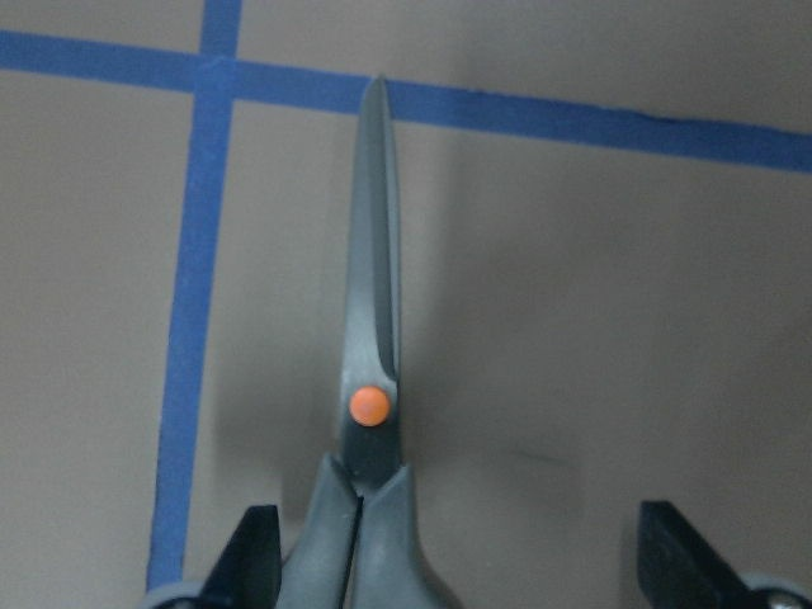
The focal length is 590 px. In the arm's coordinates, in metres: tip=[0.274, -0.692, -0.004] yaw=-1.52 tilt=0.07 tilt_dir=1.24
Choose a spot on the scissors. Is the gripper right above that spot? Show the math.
Scissors: pixel (357, 555)
Where the gripper would land: (454, 517)
Offset right in the picture ≈ -0.025 m
Offset up in the picture ≈ -0.007 m
Picture right, in the arm's axes = (cos(yaw), sin(yaw)) = (cos(-1.52), sin(-1.52)) = (0.051, -0.999)
Picture up, in the arm's axes = (-sin(yaw), cos(yaw)) = (0.999, 0.051)
Move = offset right × picture right + offset up × picture up = -0.025 × (0.051, -0.999) + (-0.007) × (0.999, 0.051) = (-0.008, 0.025) m
Goal = tip + move = (0.274, -0.692) + (-0.008, 0.025) = (0.266, -0.667) m
Distance to move = √((-0.008)² + 0.025²) = 0.026 m
Lined up (within 0.02 m)? 0.026 ≥ 0.02, so no
